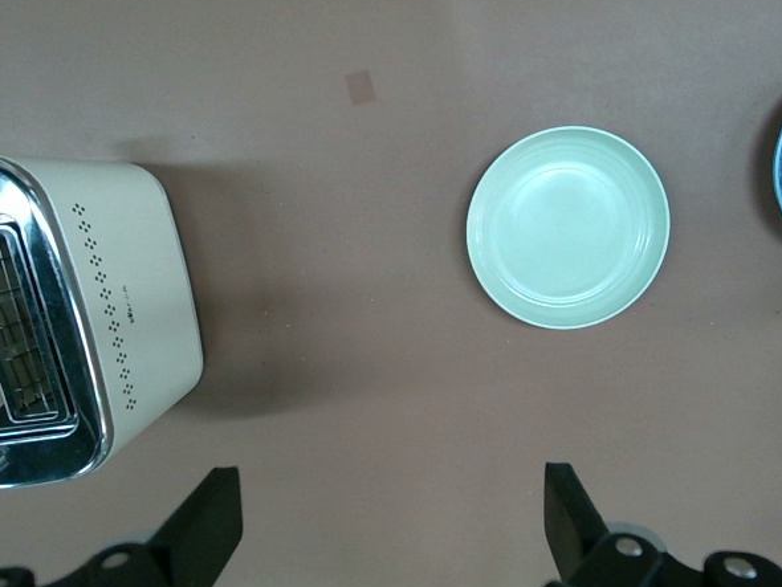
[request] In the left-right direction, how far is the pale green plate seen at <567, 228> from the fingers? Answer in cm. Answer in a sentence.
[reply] The sideways correction needed to align the end effector with the pale green plate seen at <567, 228> is 15.1 centimeters right.
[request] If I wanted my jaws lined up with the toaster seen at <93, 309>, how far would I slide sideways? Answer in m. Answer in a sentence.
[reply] To line the gripper up with the toaster seen at <93, 309>, it needs to move 0.240 meters left.
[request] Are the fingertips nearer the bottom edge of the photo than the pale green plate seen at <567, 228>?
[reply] Yes.
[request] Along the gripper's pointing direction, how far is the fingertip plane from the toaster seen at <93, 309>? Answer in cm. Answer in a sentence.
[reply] Counting only the direction the gripper points, the toaster seen at <93, 309> is ahead of the jaw tips by 21.9 centimeters.
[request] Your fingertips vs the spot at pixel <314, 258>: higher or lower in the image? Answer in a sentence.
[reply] The fingertips are lower in the image.
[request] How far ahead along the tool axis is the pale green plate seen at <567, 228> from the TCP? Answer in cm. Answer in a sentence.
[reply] The approach depth from the fingertips to the pale green plate seen at <567, 228> is about 36.5 centimeters.
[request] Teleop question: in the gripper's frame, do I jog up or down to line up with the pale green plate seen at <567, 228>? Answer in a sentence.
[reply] In the gripper frame, the vertical direction toward the pale green plate seen at <567, 228> is up.
